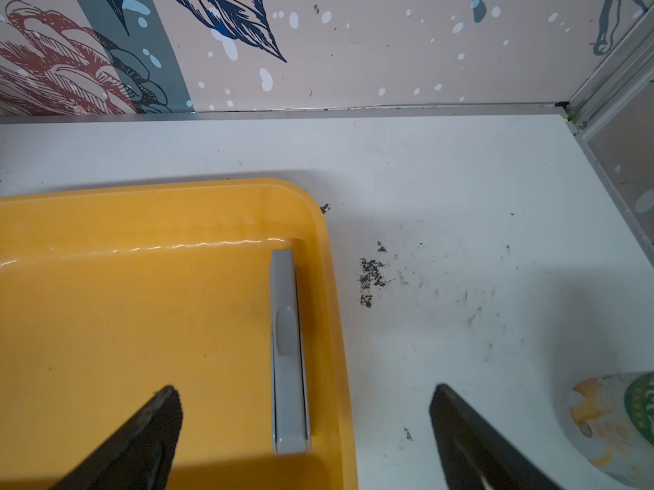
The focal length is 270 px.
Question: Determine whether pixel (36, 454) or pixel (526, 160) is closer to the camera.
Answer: pixel (36, 454)

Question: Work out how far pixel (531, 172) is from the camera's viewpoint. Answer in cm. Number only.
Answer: 34.7

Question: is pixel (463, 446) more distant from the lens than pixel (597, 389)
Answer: no

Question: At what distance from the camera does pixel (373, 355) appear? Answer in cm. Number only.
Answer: 24.5

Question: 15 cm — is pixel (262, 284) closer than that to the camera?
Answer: no

